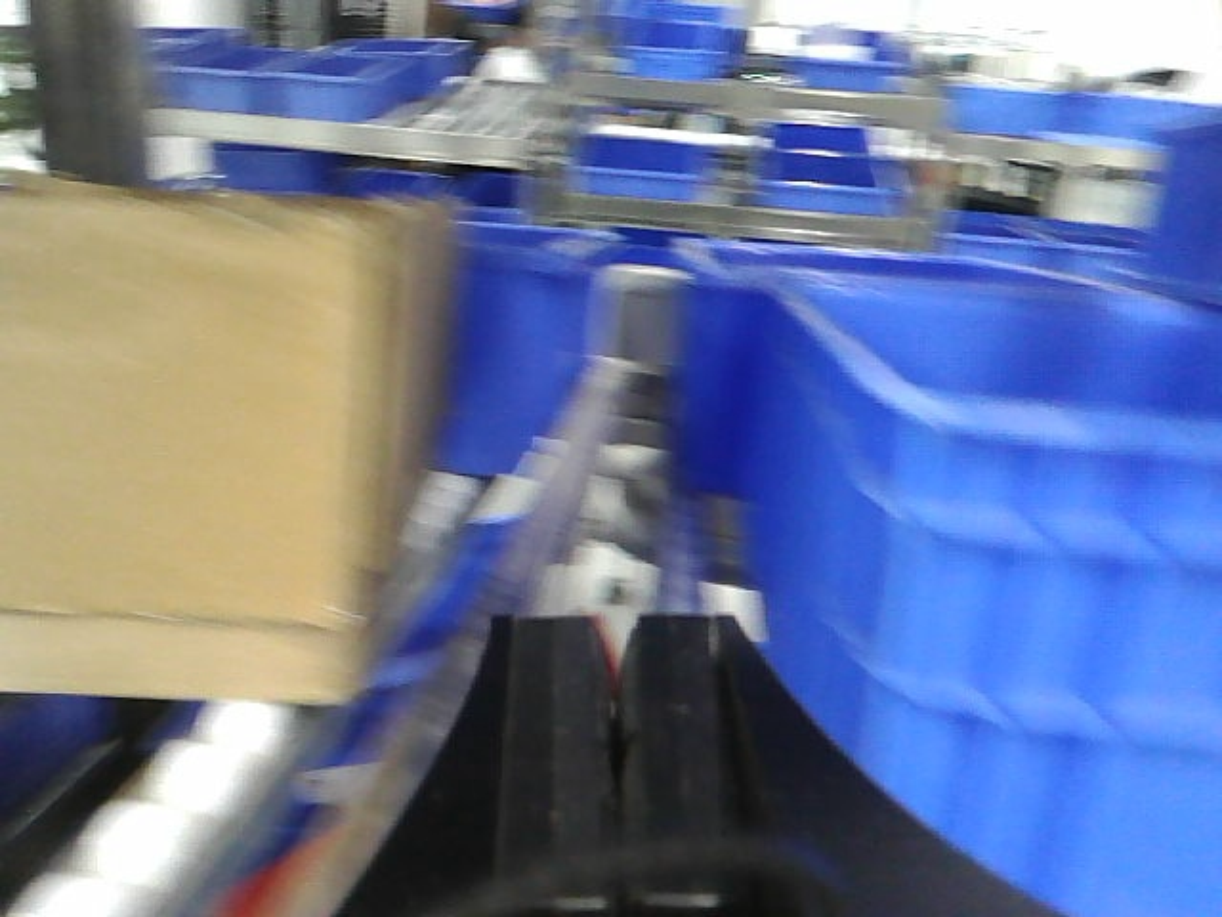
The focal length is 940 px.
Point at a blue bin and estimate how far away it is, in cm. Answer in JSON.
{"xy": [986, 457], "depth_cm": 23.7}
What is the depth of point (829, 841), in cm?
7.2
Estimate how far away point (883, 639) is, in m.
0.264
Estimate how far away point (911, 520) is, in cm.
24.8
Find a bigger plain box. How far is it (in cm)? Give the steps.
Location: (222, 362)
Endpoints: (204, 697), (227, 195)
Apparent size = √((227 − 204)² + (697 − 195)²) = 503 px
Real size ≈ 20.2 cm
Depth = focal length × real size / apparent size = 940 × 20.2 / 503 = 37.7 cm
